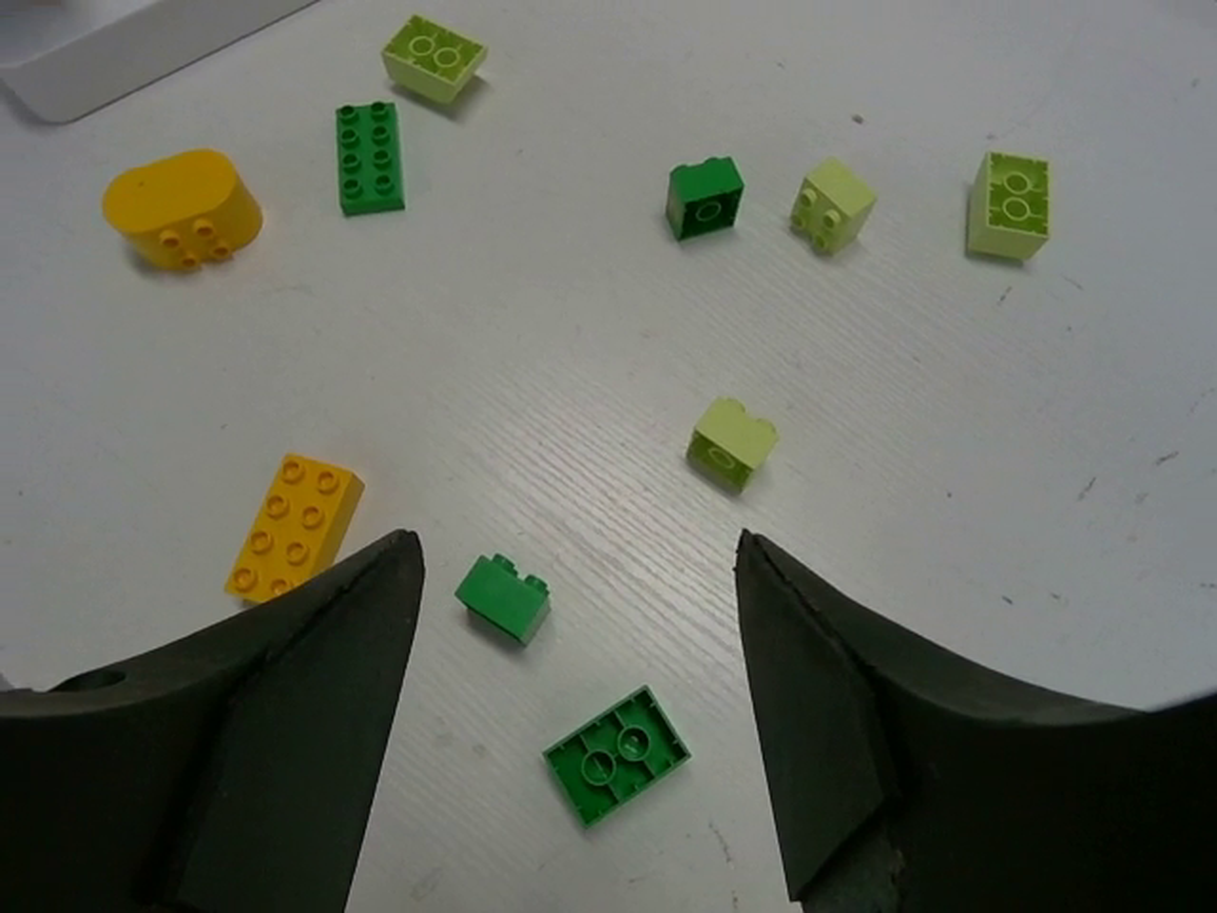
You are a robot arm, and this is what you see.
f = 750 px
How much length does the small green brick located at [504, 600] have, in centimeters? around 3 cm
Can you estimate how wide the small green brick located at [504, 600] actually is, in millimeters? around 22 mm
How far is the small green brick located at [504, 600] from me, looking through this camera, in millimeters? around 294 mm
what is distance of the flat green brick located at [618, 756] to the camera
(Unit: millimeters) around 286 mm
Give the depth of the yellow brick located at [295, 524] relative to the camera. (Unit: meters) around 0.31 m
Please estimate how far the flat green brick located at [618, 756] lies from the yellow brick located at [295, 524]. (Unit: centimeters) around 16 cm
